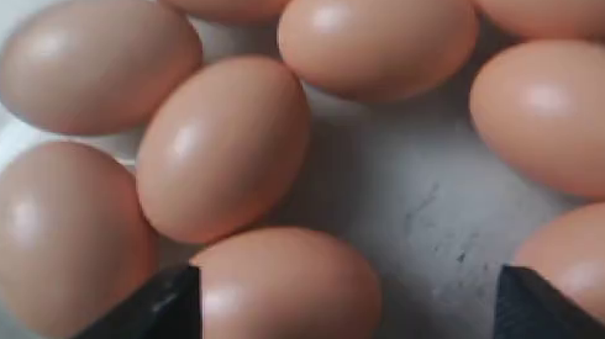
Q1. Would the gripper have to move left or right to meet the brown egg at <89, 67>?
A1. left

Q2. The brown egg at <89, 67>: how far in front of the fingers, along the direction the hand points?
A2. roughly 0.058m

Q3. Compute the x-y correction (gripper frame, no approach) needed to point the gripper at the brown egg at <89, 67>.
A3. left 0.069m, then up 0.035m

